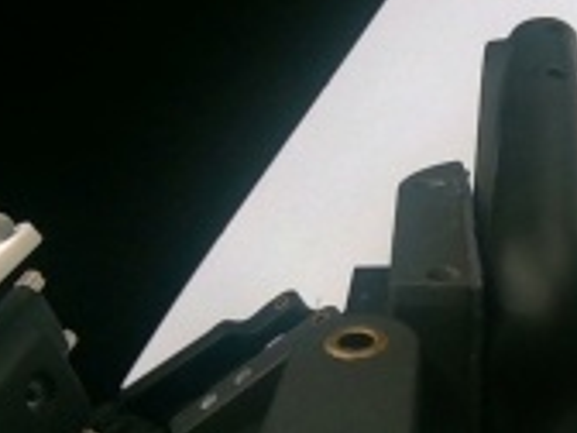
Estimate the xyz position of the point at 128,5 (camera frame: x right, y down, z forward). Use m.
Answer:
(-0.172, -0.237, 0.907)

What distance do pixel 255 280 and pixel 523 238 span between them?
402 mm

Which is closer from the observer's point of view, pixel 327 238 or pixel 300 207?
pixel 327 238

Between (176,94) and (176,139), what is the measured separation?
0.178ft

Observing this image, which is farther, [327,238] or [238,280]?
[238,280]

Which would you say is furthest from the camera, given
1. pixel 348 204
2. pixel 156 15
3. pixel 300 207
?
pixel 156 15

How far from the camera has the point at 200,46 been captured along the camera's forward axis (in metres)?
0.94

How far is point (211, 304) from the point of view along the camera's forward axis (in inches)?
20.24

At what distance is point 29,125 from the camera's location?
0.92 metres

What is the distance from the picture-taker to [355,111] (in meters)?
0.49

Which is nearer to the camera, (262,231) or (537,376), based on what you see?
(537,376)

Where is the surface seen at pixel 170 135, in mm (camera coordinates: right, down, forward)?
(-136, -97, 959)

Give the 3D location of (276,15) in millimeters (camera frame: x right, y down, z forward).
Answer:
(-10, -245, 944)

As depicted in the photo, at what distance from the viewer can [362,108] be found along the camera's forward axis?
0.48 meters

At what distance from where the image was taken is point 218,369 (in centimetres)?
20.4

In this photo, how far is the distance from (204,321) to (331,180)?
0.13 m

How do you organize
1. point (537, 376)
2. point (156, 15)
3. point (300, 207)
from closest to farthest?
point (537, 376) < point (300, 207) < point (156, 15)

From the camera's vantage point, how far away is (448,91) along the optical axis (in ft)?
1.35

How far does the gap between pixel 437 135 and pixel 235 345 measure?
0.23 m

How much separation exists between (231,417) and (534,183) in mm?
113

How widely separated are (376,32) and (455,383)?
0.47 meters

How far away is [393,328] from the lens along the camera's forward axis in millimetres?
79

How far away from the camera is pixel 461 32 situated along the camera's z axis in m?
0.43
